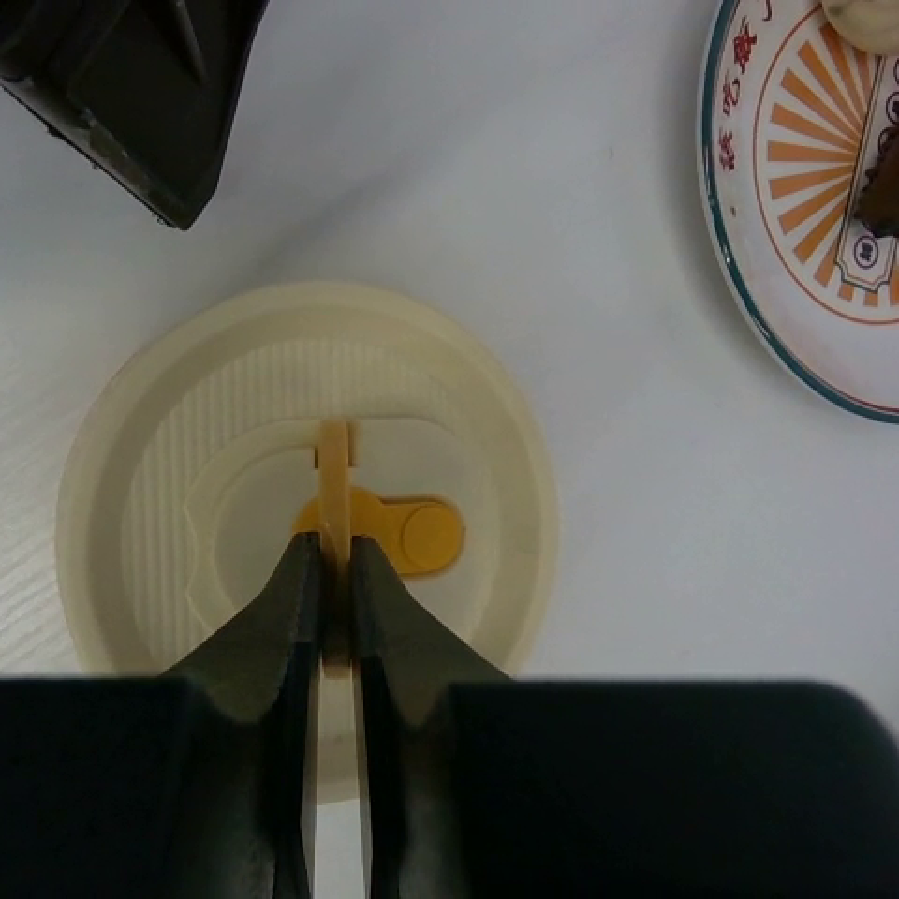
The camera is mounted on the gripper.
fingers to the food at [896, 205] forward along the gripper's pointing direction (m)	0.152
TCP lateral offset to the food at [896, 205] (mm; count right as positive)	198
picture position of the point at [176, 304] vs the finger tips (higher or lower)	higher
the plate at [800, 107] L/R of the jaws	right
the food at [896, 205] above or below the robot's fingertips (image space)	above
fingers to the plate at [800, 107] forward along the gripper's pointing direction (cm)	18.6
